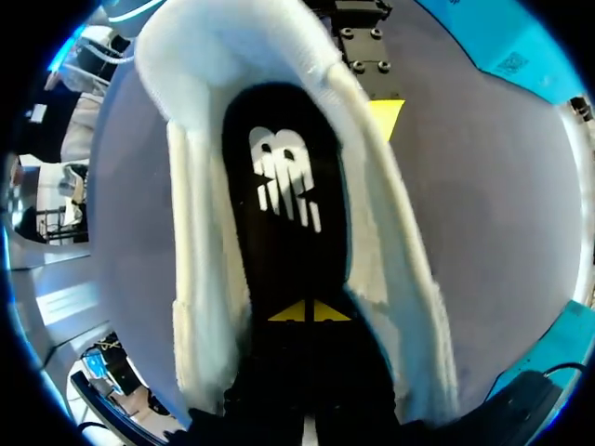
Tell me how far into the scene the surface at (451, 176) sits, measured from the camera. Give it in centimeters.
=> 11.7 cm
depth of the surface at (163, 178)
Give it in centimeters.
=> 14.5 cm
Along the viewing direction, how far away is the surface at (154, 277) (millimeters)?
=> 155 mm
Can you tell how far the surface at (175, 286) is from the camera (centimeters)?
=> 15.1 cm
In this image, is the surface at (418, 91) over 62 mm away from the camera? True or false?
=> True
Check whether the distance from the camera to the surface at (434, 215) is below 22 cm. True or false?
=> True
